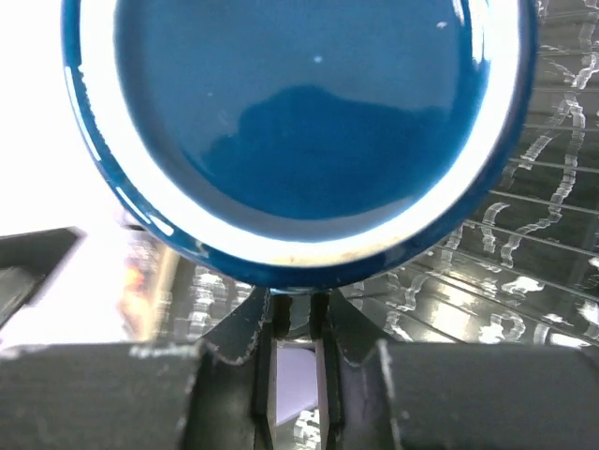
Using depth, how far is pixel (25, 370) from pixel (2, 192)?
A: 73 cm
B: 123 cm
-> A
What depth does the camera see pixel (144, 256) at?
A: 70 cm
B: 138 cm
-> A
State how much farther from the camera pixel (45, 34) is than pixel (375, 292).
A: 21 cm
B: 38 cm
-> A
Pixel (144, 256) is how far from pixel (566, 218)?
A: 133 cm
B: 66 cm
C: 94 cm
-> B
